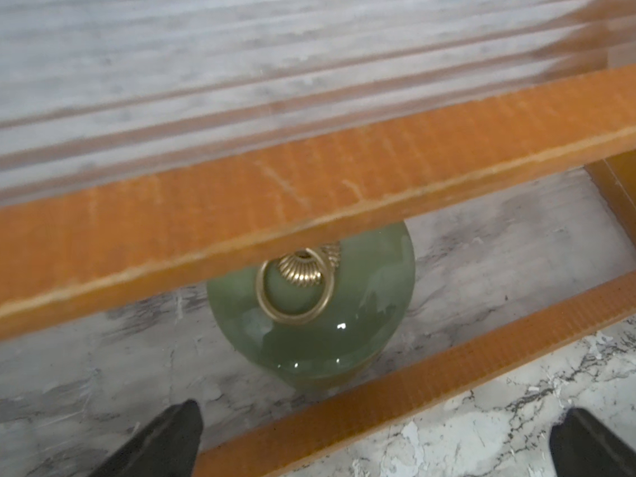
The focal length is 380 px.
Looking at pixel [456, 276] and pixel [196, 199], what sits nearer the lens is pixel [196, 199].
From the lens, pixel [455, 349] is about 7.6 inches away.
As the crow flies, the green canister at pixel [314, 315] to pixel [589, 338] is 7.7 inches.
